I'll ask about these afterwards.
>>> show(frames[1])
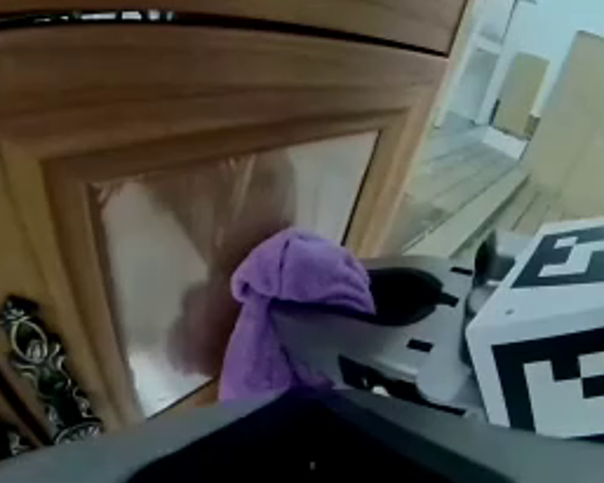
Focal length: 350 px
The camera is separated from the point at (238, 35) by 105 millimetres.
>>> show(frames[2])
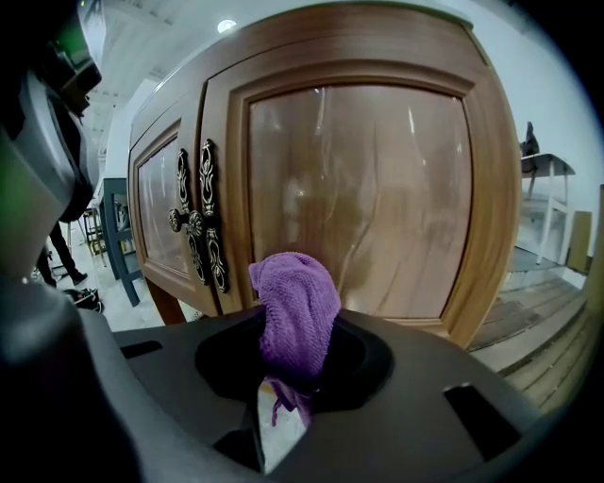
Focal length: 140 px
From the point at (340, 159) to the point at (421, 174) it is 55 millimetres.
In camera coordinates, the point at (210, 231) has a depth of 115 millimetres.
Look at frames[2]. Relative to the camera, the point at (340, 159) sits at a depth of 84 millimetres.
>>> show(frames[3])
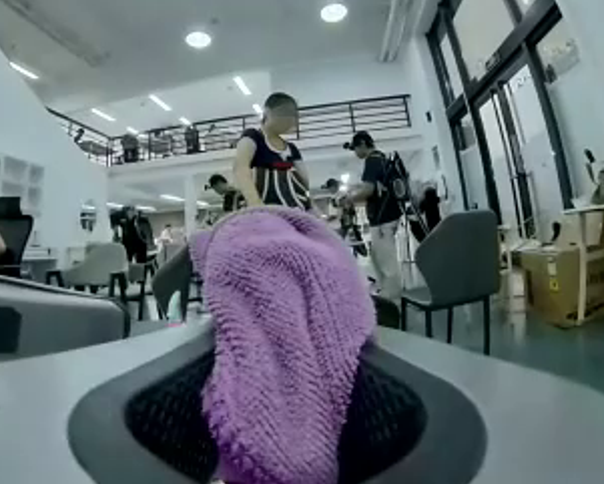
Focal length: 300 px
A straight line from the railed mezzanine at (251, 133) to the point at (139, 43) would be 5370 millimetres long.
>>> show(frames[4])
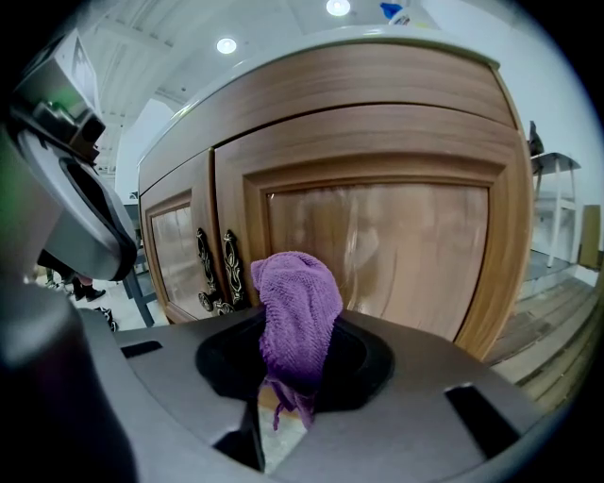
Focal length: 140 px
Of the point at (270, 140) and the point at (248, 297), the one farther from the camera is the point at (248, 297).
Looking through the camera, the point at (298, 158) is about 88 millimetres away.
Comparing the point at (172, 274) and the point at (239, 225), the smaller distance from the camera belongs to the point at (239, 225).
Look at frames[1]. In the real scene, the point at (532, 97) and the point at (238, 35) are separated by 2238 millimetres, point to point.
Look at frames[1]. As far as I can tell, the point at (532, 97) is 1726 millimetres from the camera.
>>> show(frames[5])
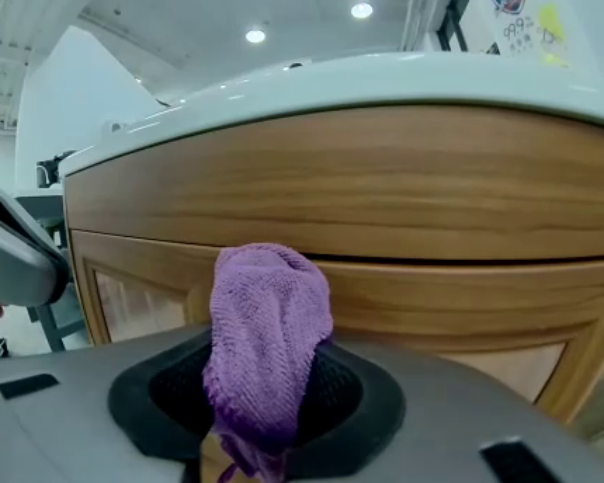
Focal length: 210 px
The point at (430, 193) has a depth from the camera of 89 millimetres.
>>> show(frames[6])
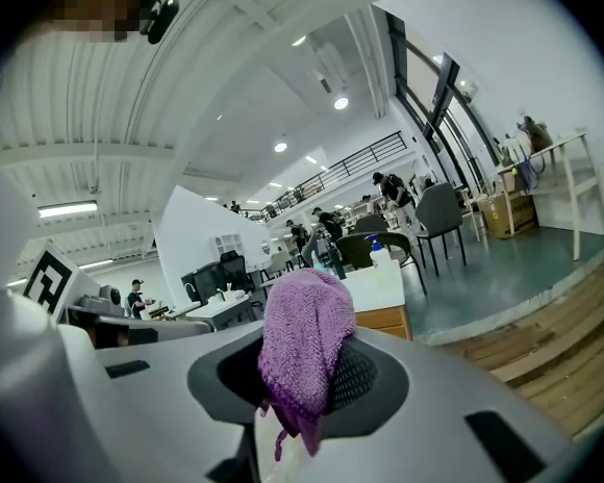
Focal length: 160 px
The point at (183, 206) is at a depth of 3475 millimetres.
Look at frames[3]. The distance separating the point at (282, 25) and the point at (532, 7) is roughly 4417 millimetres.
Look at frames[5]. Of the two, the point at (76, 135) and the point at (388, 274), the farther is the point at (76, 135).
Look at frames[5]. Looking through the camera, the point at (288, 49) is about 4442 millimetres away.
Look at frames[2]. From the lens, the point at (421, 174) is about 70 millimetres away.
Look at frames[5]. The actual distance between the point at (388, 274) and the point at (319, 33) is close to 6586 millimetres.
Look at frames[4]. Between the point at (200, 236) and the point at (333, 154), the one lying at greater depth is the point at (200, 236).
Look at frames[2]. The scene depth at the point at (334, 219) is 95 millimetres.
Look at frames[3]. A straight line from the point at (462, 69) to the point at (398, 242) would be 3459 millimetres long.
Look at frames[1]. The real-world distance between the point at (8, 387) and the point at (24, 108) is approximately 110 millimetres.
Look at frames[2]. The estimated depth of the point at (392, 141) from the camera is 71 millimetres.
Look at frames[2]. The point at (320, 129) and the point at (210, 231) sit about 121 millimetres from each other.
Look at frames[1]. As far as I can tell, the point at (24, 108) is 73 millimetres from the camera.
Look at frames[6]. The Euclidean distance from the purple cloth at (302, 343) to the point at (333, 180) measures 6848 millimetres.
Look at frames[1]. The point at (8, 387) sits 112 millimetres from the camera.
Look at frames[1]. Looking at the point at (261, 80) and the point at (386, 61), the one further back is the point at (386, 61).
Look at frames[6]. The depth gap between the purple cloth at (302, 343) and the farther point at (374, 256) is 407 millimetres.
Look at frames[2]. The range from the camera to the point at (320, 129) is 82 millimetres.
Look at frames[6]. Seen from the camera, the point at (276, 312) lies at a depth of 81 millimetres.
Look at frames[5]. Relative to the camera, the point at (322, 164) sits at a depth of 98 millimetres.
